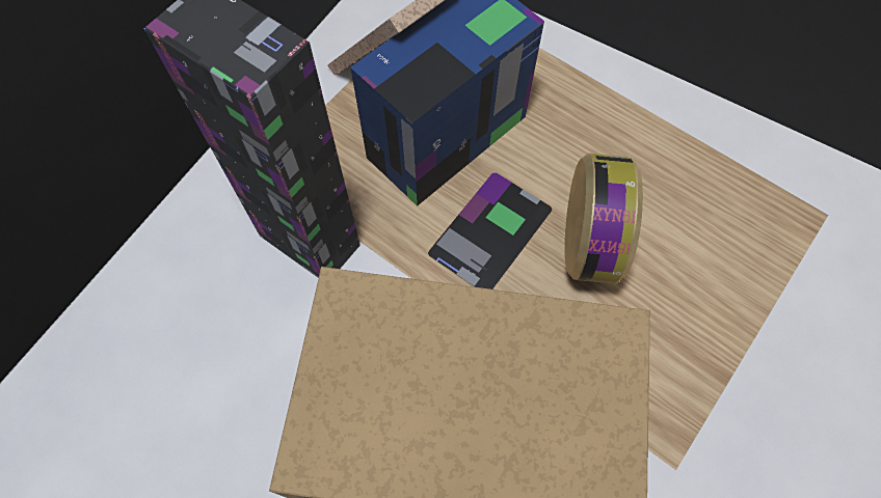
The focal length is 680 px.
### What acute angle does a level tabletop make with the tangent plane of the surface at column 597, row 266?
73 degrees

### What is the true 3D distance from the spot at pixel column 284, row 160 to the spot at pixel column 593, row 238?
0.19 meters

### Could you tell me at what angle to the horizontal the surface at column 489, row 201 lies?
0 degrees

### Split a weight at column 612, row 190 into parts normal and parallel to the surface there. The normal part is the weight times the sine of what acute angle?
87 degrees

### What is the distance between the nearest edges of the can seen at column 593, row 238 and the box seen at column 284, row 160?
0.15 meters

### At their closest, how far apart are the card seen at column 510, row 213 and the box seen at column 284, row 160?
0.05 meters

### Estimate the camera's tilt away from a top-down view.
24 degrees

